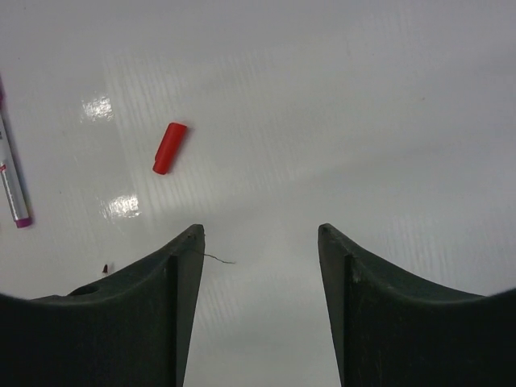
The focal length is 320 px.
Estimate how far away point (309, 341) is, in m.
0.251
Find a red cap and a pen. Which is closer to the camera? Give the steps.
Red cap: at (176, 131), depth ≈ 23.3 cm
Pen: at (22, 219), depth ≈ 26.2 cm
Depths: 23.3 < 26.2
Closer to the camera: red cap
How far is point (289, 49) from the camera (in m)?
0.222
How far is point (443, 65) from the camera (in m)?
0.210
